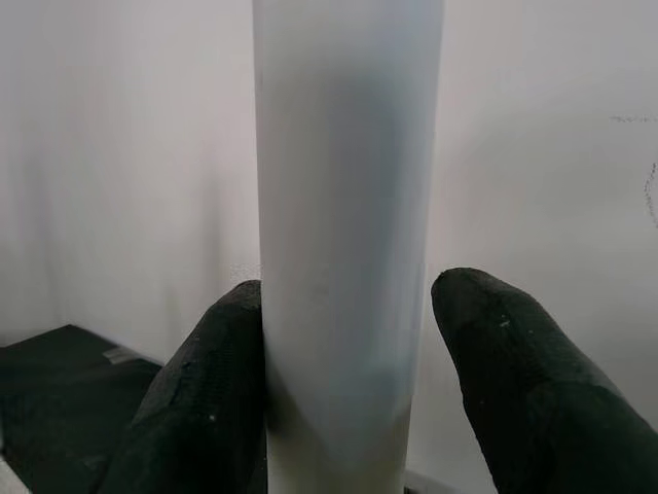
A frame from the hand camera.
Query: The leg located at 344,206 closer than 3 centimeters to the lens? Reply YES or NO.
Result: NO
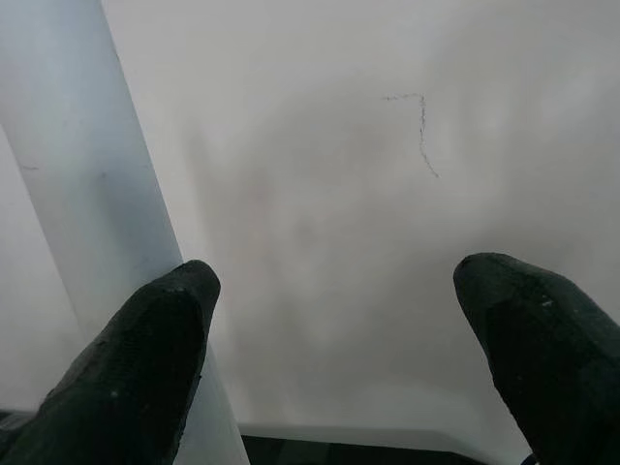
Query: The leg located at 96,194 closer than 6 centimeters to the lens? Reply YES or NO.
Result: NO
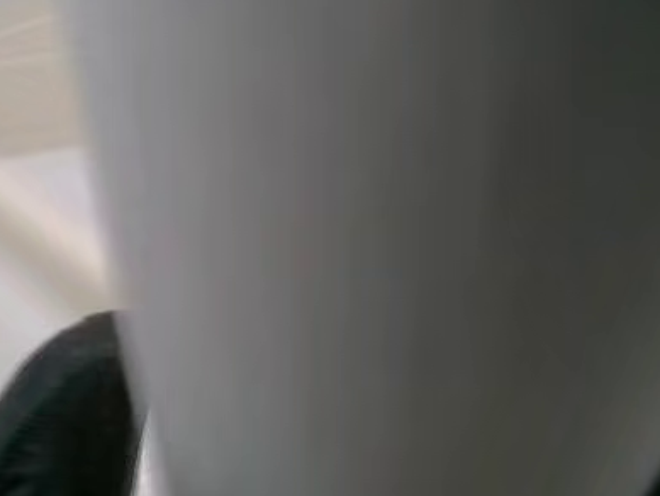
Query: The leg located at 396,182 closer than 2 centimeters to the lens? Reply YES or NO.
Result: NO
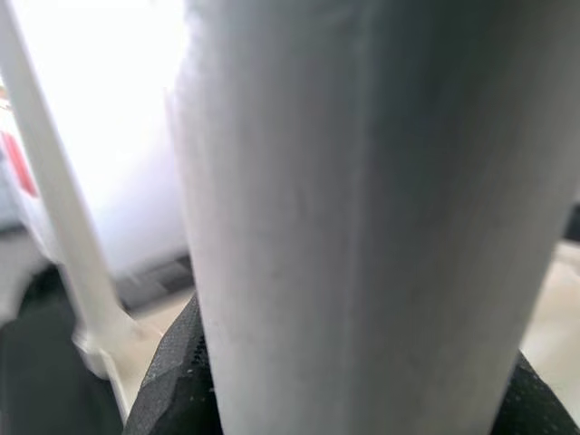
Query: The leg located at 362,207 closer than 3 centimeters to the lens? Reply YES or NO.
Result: NO
